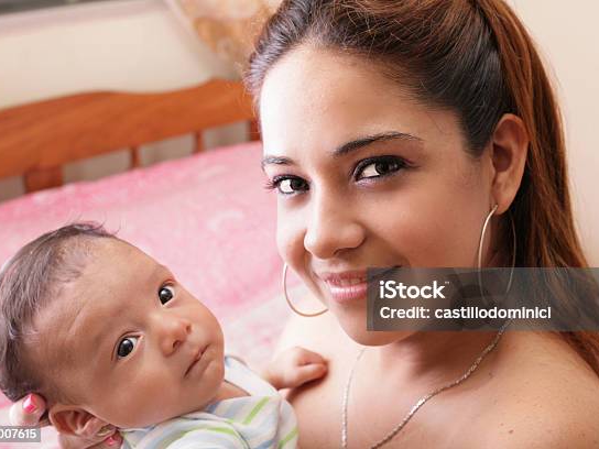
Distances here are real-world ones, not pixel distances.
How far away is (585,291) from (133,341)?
0.40m

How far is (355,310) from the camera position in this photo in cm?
74

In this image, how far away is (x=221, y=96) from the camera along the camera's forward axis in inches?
79.0

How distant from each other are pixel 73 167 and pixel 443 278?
1335 millimetres

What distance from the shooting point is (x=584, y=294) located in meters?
0.80

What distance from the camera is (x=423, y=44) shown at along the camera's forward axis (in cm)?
73

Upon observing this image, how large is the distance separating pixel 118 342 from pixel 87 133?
1.17 m

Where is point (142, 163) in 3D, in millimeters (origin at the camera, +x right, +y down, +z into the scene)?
(-355, -138, 2020)

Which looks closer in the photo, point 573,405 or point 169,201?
point 573,405

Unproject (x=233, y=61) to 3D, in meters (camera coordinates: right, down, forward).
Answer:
(-0.14, -0.36, 1.97)

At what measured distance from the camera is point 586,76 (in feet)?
2.98

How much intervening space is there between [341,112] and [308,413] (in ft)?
1.29

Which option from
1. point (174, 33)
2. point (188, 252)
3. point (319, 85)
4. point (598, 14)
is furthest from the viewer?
point (174, 33)

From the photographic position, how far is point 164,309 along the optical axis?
0.77m

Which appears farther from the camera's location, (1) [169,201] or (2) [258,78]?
(1) [169,201]

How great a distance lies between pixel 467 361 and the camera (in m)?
0.82

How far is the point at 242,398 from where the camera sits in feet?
2.71

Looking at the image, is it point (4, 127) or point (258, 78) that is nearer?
point (258, 78)

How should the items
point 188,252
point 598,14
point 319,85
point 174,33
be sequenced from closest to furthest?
point 319,85, point 598,14, point 188,252, point 174,33

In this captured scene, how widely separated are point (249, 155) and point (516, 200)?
1.17 m

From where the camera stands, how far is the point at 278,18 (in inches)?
32.0

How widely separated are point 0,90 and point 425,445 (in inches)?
49.0

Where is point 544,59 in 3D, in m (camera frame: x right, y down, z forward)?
(0.24, -0.16, 0.87)
